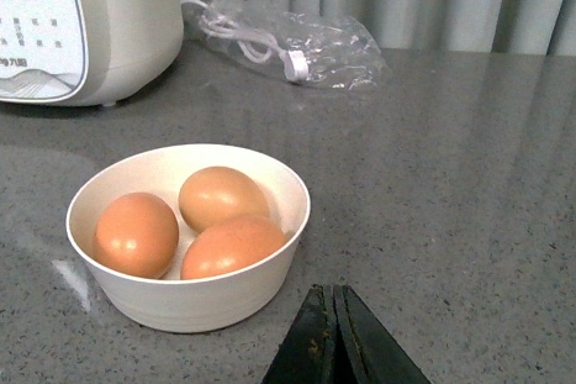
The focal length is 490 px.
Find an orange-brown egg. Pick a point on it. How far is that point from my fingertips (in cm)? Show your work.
Where the fingertips would meet: pixel (318, 299), depth ≈ 10.0 cm
Orange-brown egg: pixel (217, 194), depth ≈ 26.5 cm
Forward = object depth - fingertip depth = 26.5 - 10.0 = 16.5 cm
Right of the fingertips ≈ -4.1 cm
Down from the fingertips ≈ -1.9 cm
Straight-line distance = sqrt(forward^2 + right^2 + down^2) = sqrt(16.5^2 + (-4.1)^2 + (-1.9)^2) = 17.1 cm
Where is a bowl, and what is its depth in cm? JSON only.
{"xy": [175, 305], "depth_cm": 21.1}
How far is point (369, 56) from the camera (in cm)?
51.7
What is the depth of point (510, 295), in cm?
26.1
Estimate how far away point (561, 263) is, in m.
0.285
